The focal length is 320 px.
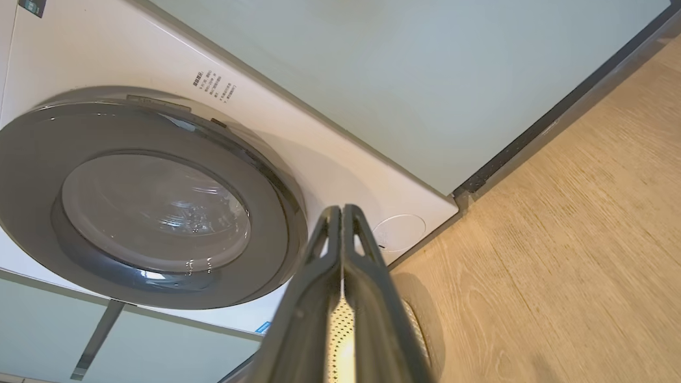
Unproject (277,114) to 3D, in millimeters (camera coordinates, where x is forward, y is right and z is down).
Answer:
(427, -85, -104)

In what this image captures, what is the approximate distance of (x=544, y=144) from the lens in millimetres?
556

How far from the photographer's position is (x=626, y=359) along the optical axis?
363mm

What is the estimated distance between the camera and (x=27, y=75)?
0.350 m

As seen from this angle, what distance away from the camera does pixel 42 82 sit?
360 millimetres

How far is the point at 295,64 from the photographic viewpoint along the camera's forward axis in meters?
0.387

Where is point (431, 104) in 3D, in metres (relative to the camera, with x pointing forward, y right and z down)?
(0.449, 0.130, -0.125)

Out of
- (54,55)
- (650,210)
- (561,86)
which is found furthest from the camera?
(561,86)

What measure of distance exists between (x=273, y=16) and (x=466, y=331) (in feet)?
1.791

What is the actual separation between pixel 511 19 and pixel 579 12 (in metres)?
0.098

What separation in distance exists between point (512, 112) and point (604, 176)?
0.166m

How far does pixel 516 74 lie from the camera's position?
435 millimetres

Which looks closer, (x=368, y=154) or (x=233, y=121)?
(x=233, y=121)

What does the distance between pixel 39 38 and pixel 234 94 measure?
21.2 cm

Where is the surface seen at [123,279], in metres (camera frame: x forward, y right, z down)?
(0.609, -0.414, 0.169)

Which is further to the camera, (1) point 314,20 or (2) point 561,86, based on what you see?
(2) point 561,86

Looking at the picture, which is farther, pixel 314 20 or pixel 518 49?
pixel 518 49

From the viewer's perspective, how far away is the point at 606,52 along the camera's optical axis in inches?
16.90

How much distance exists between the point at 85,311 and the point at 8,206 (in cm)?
34.7

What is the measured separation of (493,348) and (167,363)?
87.7 cm

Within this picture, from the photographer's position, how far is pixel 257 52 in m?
0.371

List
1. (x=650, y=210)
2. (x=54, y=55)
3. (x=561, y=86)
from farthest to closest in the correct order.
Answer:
1. (x=561, y=86)
2. (x=650, y=210)
3. (x=54, y=55)

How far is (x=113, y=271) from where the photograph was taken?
1.973 feet
